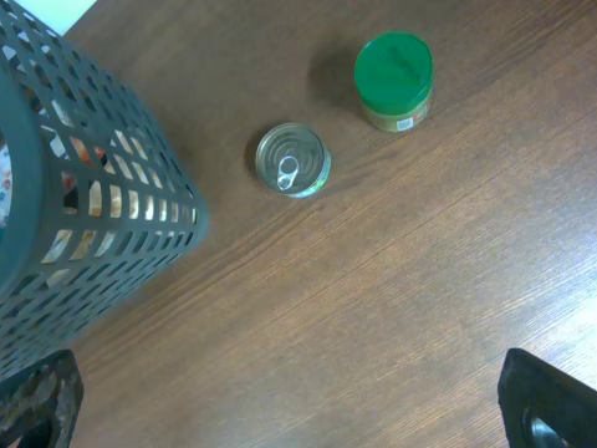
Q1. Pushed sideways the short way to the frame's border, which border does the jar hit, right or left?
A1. Right

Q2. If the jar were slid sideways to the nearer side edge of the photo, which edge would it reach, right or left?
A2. Right

